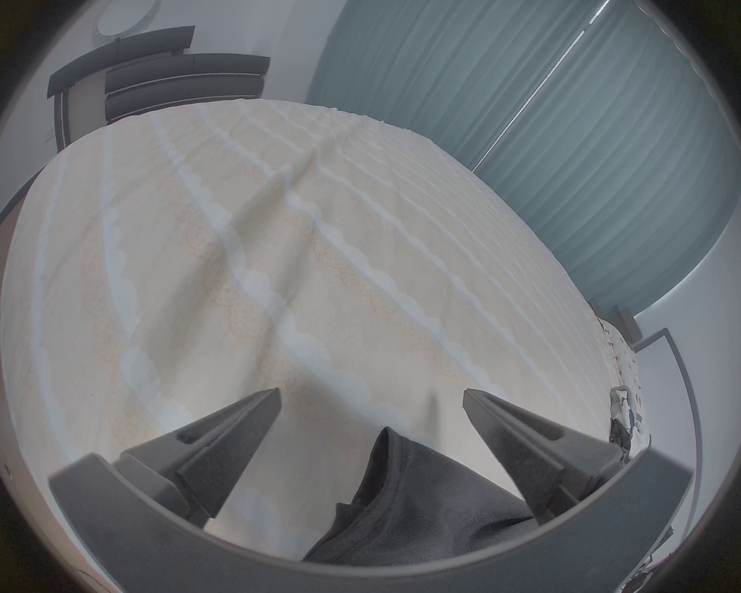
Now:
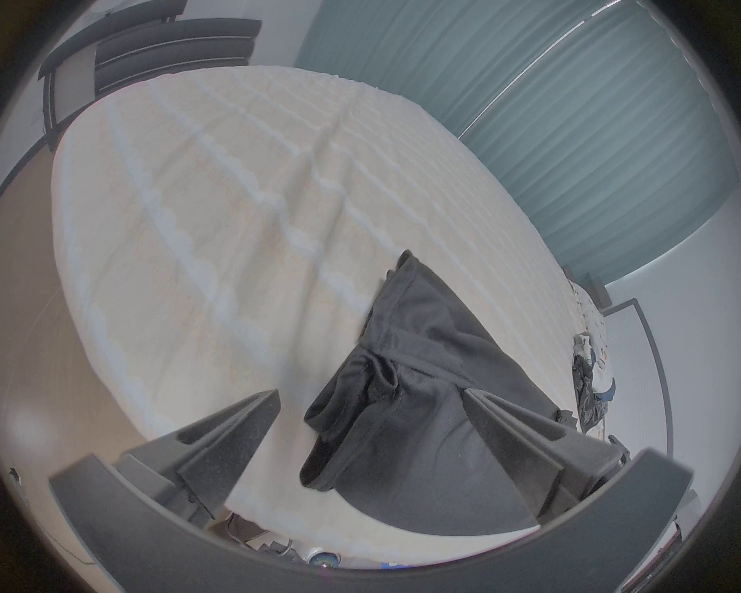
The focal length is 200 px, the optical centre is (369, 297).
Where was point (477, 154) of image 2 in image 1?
[492, 188]
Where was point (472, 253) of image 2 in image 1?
[507, 351]
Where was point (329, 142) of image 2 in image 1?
[285, 196]
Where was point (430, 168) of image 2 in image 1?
[444, 217]
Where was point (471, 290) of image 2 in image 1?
hidden
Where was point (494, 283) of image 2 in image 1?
[534, 388]
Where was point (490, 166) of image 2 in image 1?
[507, 200]
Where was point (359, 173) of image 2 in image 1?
[323, 248]
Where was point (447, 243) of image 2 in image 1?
[472, 351]
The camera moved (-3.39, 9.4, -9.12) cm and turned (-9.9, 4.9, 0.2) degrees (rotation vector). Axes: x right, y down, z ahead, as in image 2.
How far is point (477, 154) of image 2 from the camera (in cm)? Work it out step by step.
Same point in image 1: (492, 188)
Lens distortion: too large to triangulate
Depth by eye ~ 111.5 cm
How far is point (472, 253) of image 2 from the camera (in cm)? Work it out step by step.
Same point in image 1: (507, 351)
Lens distortion: too large to triangulate
Depth by eye ~ 29.3 cm
